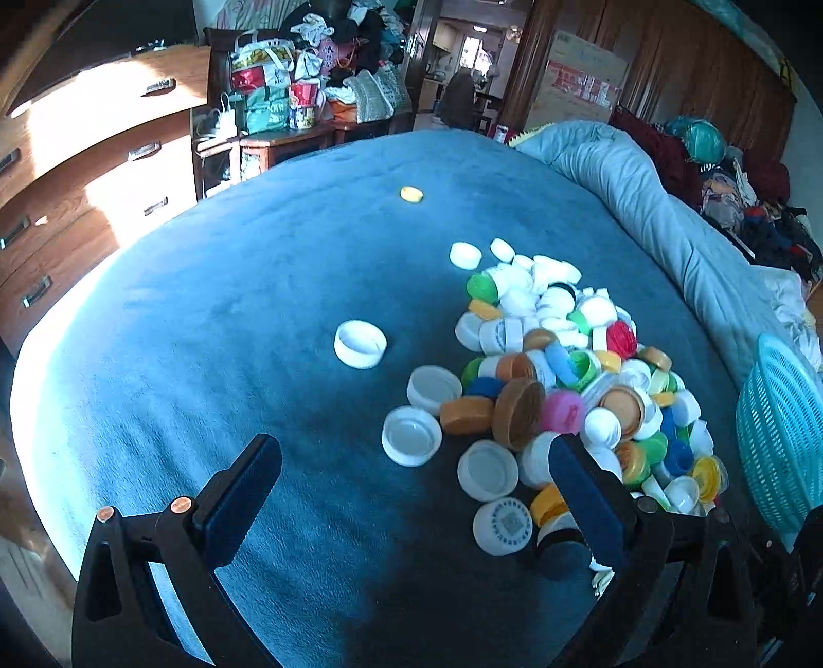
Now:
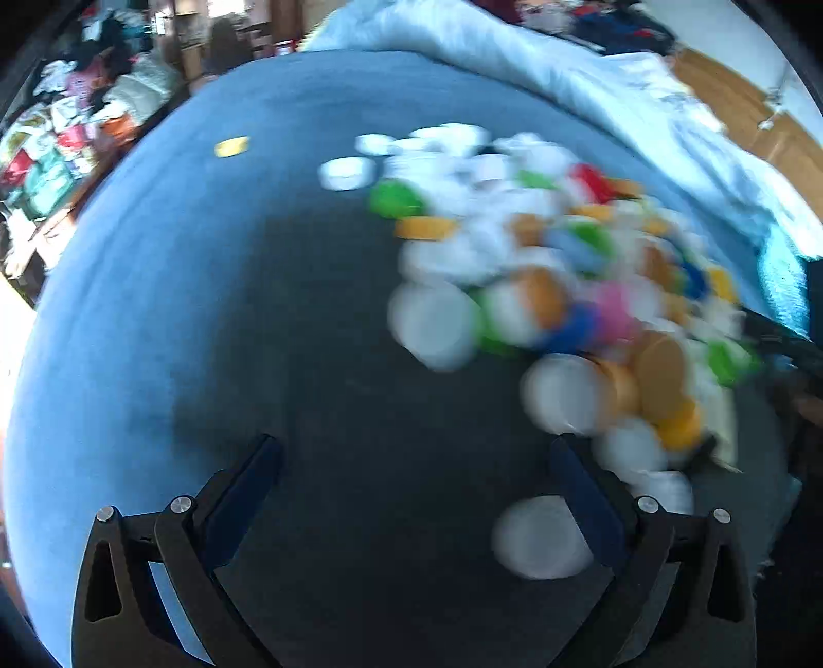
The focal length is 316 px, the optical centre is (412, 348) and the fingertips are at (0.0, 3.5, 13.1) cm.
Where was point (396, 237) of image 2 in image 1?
[466, 308]
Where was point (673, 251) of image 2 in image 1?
[663, 420]
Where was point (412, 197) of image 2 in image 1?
[494, 291]
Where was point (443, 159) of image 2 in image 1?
[531, 280]
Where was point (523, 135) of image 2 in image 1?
[601, 290]
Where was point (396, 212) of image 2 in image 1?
[478, 295]
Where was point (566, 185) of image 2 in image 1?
[599, 332]
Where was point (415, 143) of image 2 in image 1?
[526, 262]
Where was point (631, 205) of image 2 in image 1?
[652, 372]
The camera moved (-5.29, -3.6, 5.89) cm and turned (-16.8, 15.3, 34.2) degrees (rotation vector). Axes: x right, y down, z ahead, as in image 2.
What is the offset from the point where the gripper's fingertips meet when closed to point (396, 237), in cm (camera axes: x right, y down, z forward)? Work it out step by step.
Match in image 1: (466, 308)
Lens distortion: small
Corrected for the turn = (466, 308) rotated by (16.8, -15.3, -34.2) degrees = (323, 212)
Parallax in x = 323 − 396 = -73 px
Pixels from centre = 323 − 412 = -89 px
Depth = (focal length × move right − pixels from centre × move ahead) ÷ parallax = (316 × (-5.29) − (-89) × 5.89) ÷ (-73) = (-1671.64 − (-524.21)) ÷ (-73) = -1147.43 ÷ (-73) = 15.7 cm
Right of the camera ≈ -0.8 cm
Down from the camera ≈ -5.8 cm
Offset = (right, down, depth) − fingertips = (-0.8, -5.8, 15.7) − (0.0, 3.5, 13.1) = (-0.8, -9.3, 2.6) cm
Is that point where the fingertips would close? no
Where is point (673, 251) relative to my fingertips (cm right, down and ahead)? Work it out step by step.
Match in image 1: (663, 420)
Lens distortion: too large to triangulate
Depth ≈ 15.1 cm
Right of the camera ≈ 17.6 cm
Down from the camera ≈ -6.5 cm
Offset = (right, down, depth) − fingertips = (17.6, -6.5, 15.1) − (0.0, 3.5, 13.1) = (17.6, -10.0, 2.0) cm
Is that point where the fingertips would close? no
